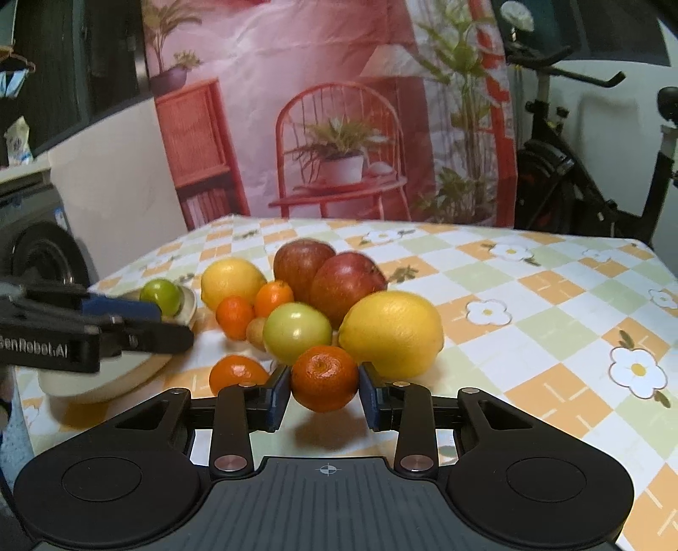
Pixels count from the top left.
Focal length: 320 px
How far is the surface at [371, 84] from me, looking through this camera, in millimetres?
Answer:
822
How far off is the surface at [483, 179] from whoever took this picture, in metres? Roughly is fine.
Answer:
1.03
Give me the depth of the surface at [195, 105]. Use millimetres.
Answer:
752
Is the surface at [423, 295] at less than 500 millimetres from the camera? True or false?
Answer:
True.
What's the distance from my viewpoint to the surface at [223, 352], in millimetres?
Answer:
255
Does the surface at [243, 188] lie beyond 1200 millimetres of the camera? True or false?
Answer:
False.
